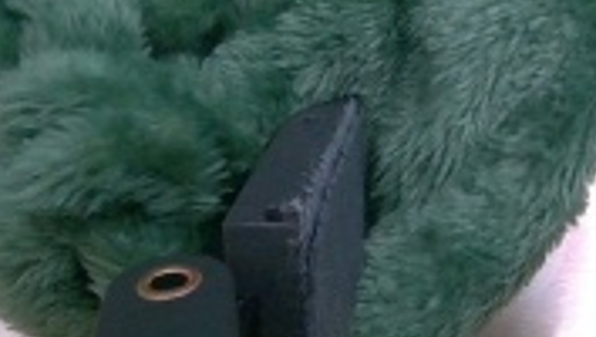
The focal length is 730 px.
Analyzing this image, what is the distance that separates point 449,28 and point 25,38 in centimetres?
5.8

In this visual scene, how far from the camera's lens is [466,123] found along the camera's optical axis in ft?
0.34

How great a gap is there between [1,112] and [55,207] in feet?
0.04

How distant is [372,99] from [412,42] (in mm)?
11

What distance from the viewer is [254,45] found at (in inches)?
4.31

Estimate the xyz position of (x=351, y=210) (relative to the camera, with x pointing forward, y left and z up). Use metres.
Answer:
(0.085, -0.006, -0.005)

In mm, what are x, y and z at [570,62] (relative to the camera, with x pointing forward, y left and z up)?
(99, -39, 15)

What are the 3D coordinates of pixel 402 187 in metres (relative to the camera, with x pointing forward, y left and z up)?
(0.104, -0.015, -0.003)

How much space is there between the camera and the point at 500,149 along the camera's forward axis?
4.02 inches

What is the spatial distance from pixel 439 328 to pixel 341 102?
3.5cm

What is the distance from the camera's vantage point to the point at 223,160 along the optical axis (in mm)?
89

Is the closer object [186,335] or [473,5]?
[186,335]

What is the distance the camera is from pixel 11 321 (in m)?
0.10

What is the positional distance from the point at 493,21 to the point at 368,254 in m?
0.04

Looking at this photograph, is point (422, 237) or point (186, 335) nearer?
point (186, 335)

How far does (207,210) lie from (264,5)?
3.7cm

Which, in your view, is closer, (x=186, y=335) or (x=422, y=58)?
(x=186, y=335)

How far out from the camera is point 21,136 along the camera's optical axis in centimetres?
9.8

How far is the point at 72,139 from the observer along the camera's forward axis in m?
0.10

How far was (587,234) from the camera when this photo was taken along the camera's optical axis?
0.13m

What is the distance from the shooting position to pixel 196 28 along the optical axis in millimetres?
112
